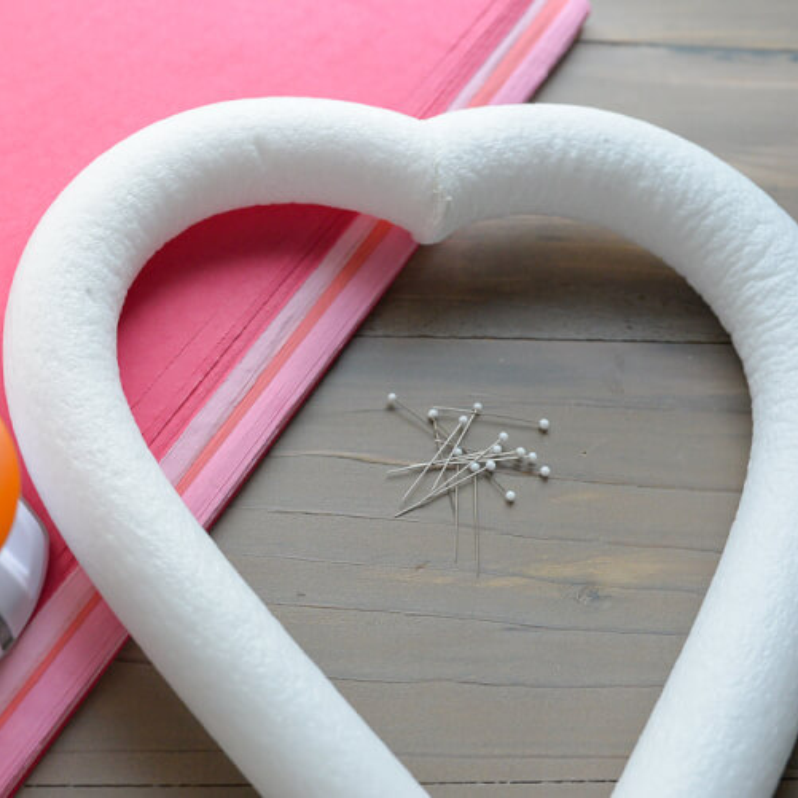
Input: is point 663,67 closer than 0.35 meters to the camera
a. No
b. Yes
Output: a
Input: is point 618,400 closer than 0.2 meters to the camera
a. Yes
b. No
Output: b
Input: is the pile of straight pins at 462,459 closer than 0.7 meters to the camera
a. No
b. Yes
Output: b
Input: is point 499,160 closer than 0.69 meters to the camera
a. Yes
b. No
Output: a
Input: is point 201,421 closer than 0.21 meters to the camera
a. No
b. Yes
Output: a
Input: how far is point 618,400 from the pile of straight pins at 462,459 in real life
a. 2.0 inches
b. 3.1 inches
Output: a
